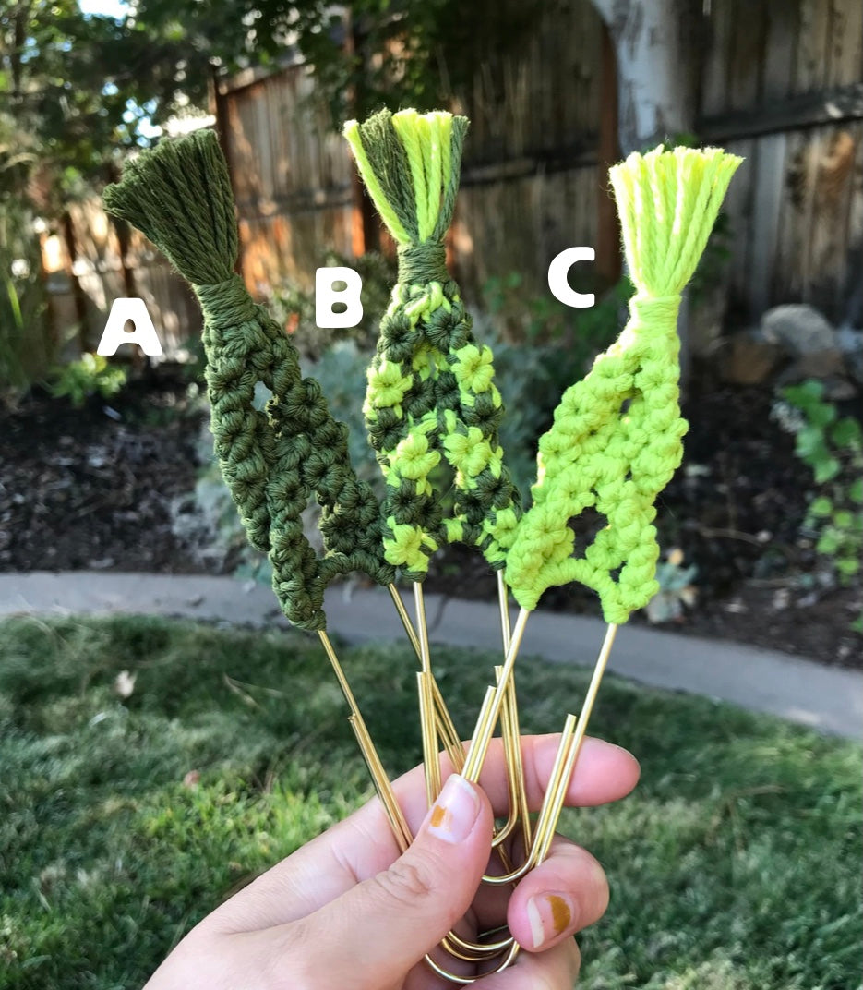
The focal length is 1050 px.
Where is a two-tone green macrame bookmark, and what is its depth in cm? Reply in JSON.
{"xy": [428, 377], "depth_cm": 22.7}
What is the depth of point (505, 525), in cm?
22.7
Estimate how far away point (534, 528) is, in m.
0.224
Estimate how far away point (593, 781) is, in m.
0.263
